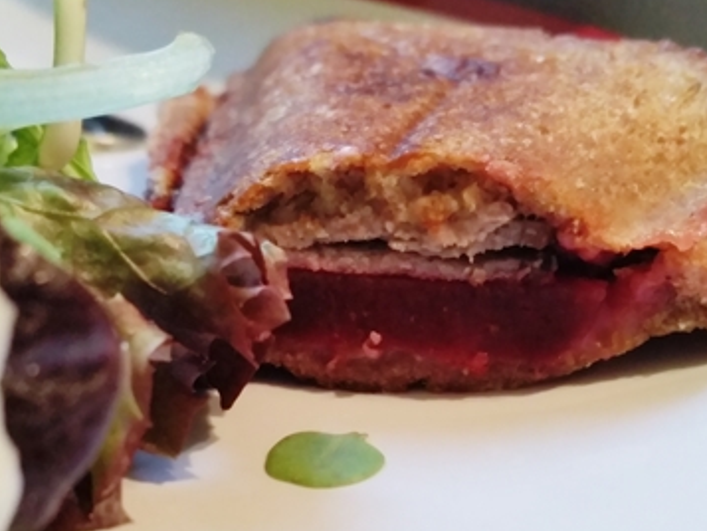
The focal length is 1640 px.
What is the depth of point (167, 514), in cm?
22.2
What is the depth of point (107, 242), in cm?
22.3
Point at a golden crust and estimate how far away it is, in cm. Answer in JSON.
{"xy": [533, 171], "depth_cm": 23.9}
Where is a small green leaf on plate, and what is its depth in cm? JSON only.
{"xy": [323, 460], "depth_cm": 23.0}
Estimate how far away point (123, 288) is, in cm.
22.3
